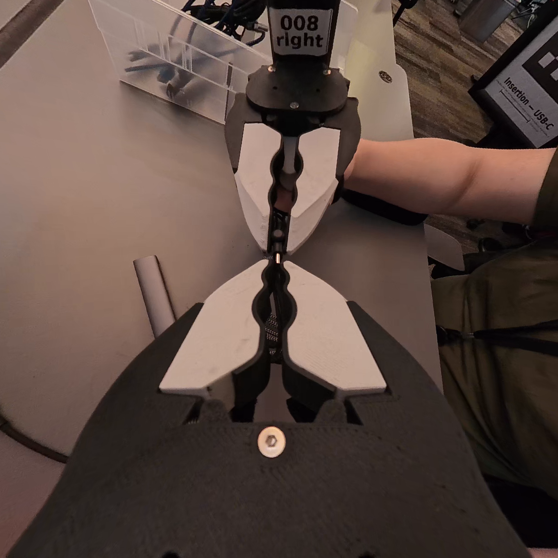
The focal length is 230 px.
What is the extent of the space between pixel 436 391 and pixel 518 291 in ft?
1.266

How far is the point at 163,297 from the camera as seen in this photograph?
0.742 feet

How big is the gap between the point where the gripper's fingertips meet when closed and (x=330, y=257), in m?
0.184

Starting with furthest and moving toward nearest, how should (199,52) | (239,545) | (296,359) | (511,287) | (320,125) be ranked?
(511,287) → (199,52) → (320,125) → (296,359) → (239,545)

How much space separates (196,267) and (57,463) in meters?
0.183

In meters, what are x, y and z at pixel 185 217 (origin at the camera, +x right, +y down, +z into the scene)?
(-0.105, -0.069, 0.264)

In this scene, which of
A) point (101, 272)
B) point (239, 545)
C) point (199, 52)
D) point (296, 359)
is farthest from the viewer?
point (199, 52)

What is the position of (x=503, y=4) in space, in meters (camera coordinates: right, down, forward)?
(2.498, -3.061, 2.608)

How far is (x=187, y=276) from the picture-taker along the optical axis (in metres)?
0.244

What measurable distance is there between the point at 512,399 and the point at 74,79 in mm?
656

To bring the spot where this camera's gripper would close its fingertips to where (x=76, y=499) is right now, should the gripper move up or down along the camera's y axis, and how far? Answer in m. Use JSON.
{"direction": "down", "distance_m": 0.052}

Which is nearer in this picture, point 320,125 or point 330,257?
point 320,125

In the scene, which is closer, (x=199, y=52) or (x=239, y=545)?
(x=239, y=545)

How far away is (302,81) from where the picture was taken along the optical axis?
0.168 metres

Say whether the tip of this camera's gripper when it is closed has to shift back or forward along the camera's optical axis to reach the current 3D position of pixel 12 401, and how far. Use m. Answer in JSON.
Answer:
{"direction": "forward", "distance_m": 0.030}

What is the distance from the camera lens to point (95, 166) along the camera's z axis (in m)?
0.249

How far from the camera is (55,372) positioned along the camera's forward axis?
187 mm

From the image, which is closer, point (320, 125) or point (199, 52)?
point (320, 125)

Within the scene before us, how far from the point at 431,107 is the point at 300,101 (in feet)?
8.778

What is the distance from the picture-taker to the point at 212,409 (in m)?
0.059

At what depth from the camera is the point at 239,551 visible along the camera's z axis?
37 mm

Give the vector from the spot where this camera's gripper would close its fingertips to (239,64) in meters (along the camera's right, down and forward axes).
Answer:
(-0.042, -0.218, 0.104)

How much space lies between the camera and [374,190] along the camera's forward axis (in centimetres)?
33.2

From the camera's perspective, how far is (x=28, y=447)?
0.168m

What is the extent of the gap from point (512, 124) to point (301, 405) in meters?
0.826

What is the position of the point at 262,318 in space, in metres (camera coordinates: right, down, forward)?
(-0.007, 0.017, 0.101)

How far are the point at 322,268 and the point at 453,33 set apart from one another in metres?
4.311
